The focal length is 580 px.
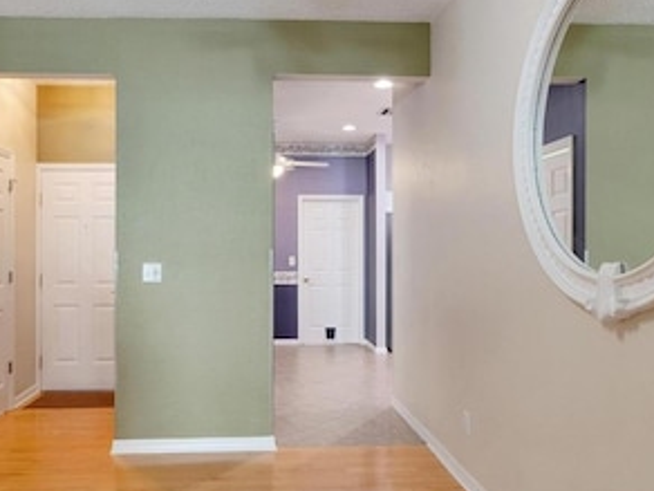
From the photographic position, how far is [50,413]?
438cm

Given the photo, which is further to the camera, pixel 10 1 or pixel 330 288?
pixel 330 288

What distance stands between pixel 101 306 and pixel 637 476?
4.48 meters

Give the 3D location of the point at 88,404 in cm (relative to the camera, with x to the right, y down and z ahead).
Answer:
(-199, 132, 465)

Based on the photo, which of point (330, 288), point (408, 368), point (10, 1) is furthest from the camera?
point (330, 288)

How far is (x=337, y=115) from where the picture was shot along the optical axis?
6.17 metres

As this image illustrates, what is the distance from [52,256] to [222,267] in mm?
2260

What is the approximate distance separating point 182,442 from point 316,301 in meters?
4.72

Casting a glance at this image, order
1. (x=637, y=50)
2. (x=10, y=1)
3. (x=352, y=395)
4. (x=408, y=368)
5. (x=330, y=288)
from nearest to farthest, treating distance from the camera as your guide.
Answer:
(x=637, y=50)
(x=10, y=1)
(x=408, y=368)
(x=352, y=395)
(x=330, y=288)

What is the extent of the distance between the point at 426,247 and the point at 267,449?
165 cm

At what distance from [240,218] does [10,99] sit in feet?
7.60

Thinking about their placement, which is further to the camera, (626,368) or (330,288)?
(330,288)

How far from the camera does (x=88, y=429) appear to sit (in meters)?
4.02

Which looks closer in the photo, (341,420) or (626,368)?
(626,368)

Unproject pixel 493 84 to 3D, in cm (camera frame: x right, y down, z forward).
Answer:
(77, -76, 280)

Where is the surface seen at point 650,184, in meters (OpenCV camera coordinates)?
(0.95, -0.18, 1.80)

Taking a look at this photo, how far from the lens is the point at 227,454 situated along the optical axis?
3575 millimetres

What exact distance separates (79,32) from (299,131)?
139 inches

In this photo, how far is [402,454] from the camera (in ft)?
11.9

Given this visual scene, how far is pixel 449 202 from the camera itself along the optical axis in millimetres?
3421

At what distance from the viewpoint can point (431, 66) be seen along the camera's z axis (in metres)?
3.84

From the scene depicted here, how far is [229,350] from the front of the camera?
368 cm

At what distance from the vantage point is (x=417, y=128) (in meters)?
4.14
